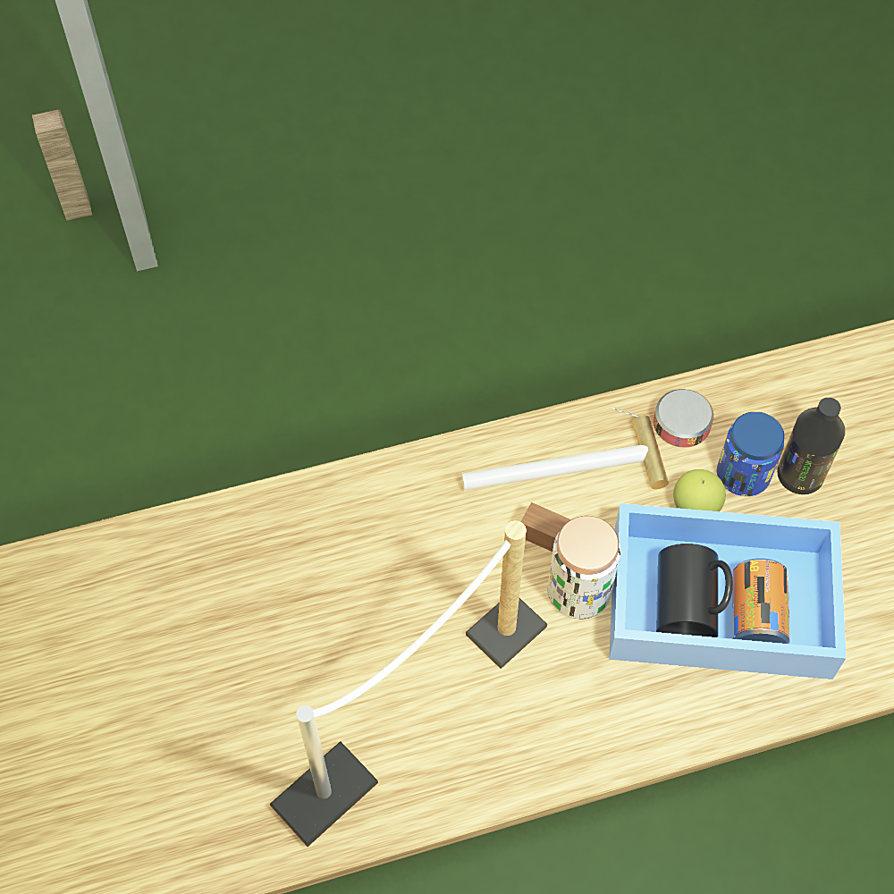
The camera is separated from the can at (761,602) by 6.3 feet.
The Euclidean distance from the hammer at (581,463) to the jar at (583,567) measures 0.9 feet.
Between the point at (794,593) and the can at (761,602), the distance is 0.4 feet.
